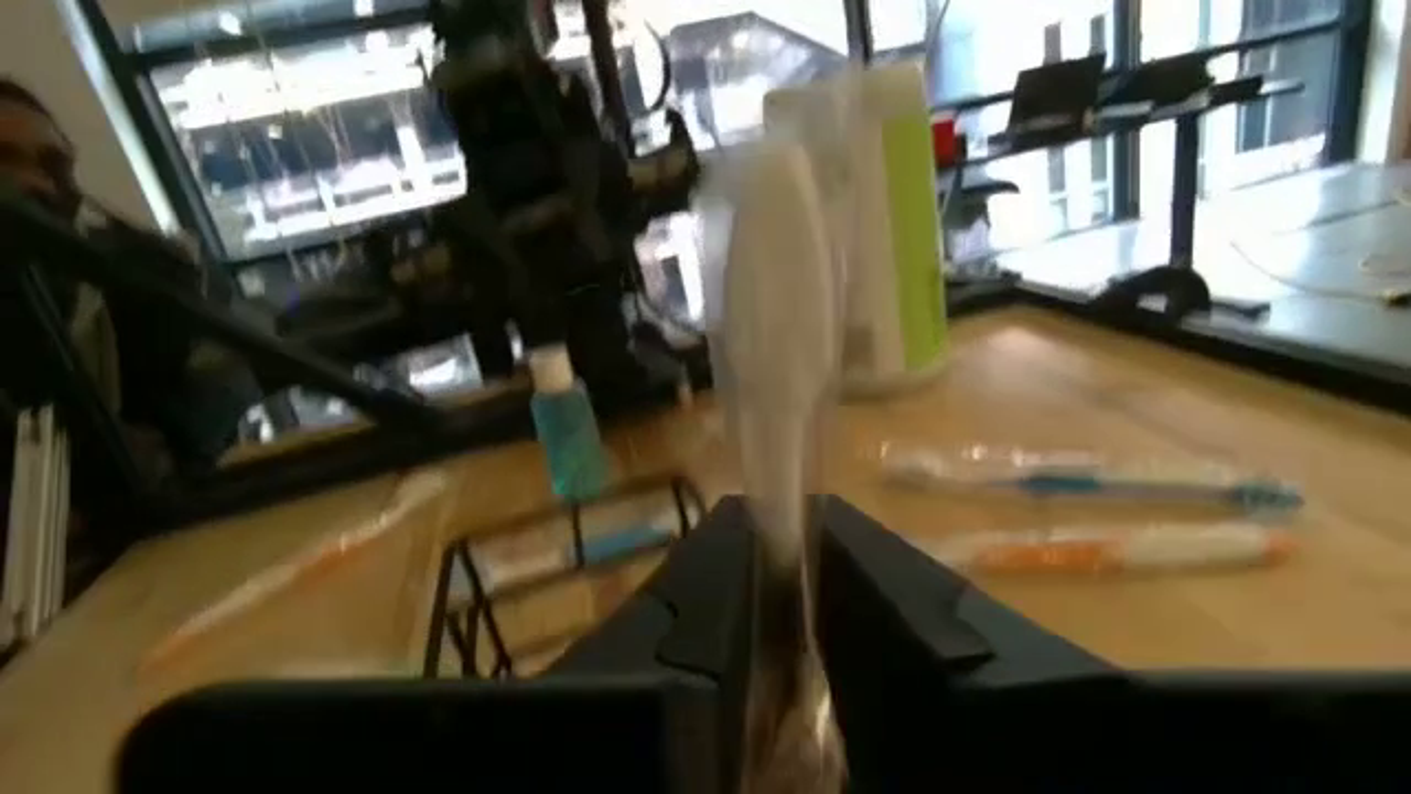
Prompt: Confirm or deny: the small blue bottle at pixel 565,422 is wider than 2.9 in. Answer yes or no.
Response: No.

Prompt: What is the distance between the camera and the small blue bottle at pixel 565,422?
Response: 43.5 cm.

